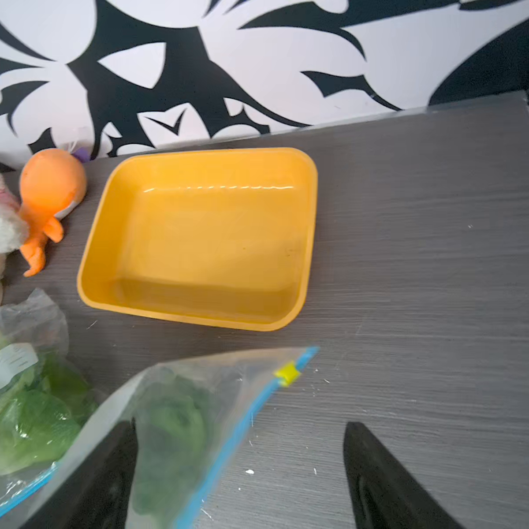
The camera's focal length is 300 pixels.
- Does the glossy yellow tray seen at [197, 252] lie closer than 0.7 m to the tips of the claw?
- yep
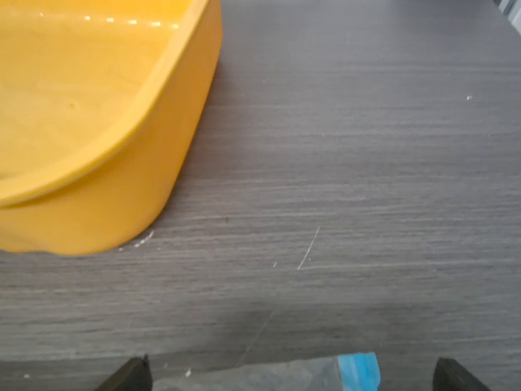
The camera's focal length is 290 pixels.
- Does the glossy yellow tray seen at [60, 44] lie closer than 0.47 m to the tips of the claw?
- yep
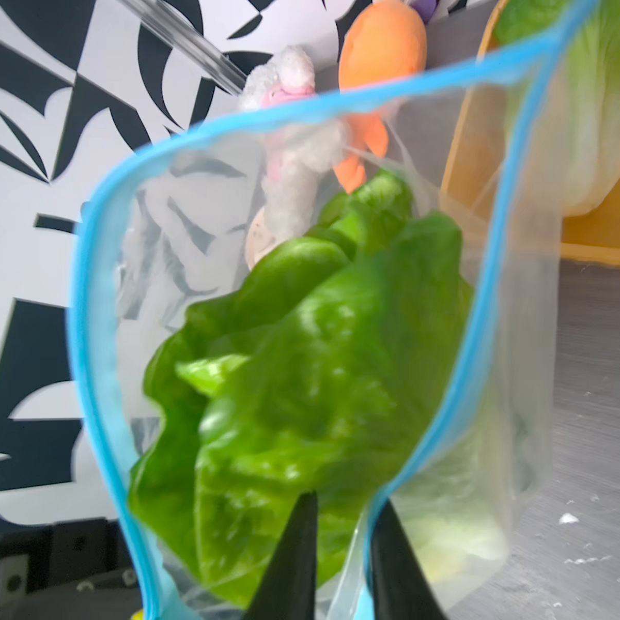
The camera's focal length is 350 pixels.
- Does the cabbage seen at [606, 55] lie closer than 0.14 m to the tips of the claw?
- nope
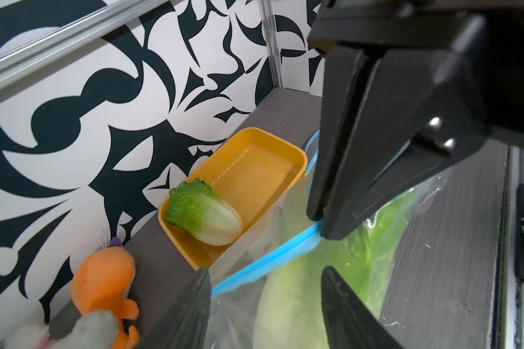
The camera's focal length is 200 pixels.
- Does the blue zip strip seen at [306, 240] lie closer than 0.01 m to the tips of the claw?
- nope
